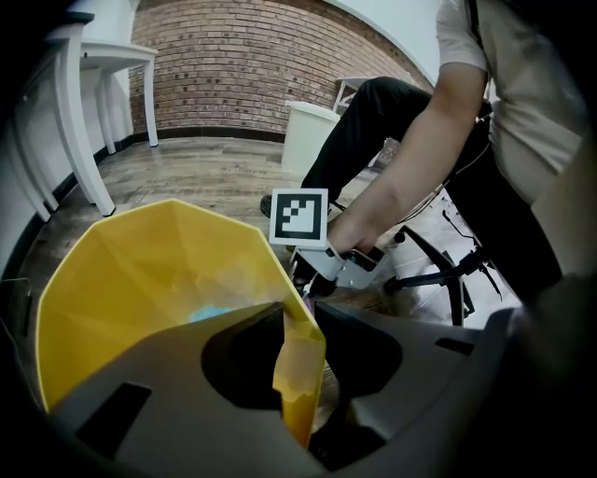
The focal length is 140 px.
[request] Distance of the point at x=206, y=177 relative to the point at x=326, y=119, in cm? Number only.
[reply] 69.9
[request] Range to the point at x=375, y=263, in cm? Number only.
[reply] 17.4
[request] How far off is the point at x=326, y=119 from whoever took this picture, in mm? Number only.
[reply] 625
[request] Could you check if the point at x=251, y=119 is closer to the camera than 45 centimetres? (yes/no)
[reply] No
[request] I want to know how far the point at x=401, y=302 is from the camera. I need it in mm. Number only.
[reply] 442
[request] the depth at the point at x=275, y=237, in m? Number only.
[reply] 0.157
